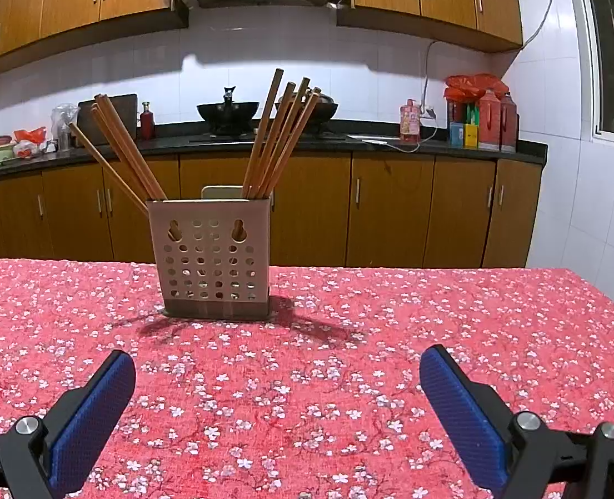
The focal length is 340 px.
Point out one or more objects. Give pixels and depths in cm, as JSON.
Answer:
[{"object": "chopsticks", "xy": [279, 141], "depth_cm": 31.0}]

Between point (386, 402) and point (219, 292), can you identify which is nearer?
point (386, 402)

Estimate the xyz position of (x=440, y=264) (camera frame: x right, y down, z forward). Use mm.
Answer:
(720, 77, 1745)

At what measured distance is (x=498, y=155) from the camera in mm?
1570

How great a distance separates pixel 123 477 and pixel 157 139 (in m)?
1.848

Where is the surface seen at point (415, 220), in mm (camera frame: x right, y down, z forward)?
(537, -141, 1636)

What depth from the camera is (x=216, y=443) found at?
0.226 metres

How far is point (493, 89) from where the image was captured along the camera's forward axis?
1.714m

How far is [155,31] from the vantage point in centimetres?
164.1

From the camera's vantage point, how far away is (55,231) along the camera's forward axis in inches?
56.07

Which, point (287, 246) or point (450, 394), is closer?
point (450, 394)

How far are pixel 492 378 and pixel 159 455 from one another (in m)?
0.315

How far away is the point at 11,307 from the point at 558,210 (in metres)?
2.201

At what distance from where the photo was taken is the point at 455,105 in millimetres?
1902

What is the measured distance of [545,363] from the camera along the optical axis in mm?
311

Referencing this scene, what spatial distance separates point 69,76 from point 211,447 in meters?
2.420

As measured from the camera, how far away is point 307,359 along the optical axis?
1.097ft

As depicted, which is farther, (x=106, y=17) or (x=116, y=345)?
(x=106, y=17)
